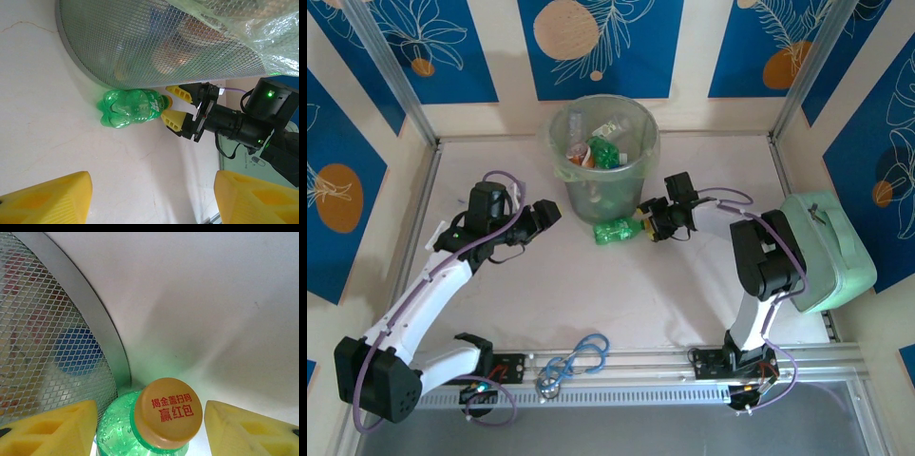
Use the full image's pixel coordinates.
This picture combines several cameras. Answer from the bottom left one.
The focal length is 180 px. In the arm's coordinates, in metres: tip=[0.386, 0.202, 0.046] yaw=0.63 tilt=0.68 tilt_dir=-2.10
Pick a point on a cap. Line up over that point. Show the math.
Cap: at (169, 413)
Going straight down, the gripper lands at: (151, 409)
Gap right in the picture ≈ 0.013 m
Gap up in the picture ≈ 0.018 m, after correcting for the viewing angle (in raw pixels, the point is below the landing spot)
Picture right, in the arm's axes = (cos(yaw), sin(yaw)) = (cos(0.63), sin(0.63)) = (0.808, 0.589)
Picture up, in the arm's axes = (-sin(yaw), cos(yaw)) = (-0.589, 0.808)
Move = gap right × picture right + gap up × picture up = 0.013 × (0.808, 0.589) + 0.018 × (-0.589, 0.808) = (0.000, 0.022) m
Goal = tip + move = (0.386, 0.202) + (0.000, 0.022) = (0.386, 0.224) m
Distance to move = √(0.000² + 0.022²) = 0.022 m
Lined up already (within 0.02 m)? 0.022 ≥ 0.02, so no
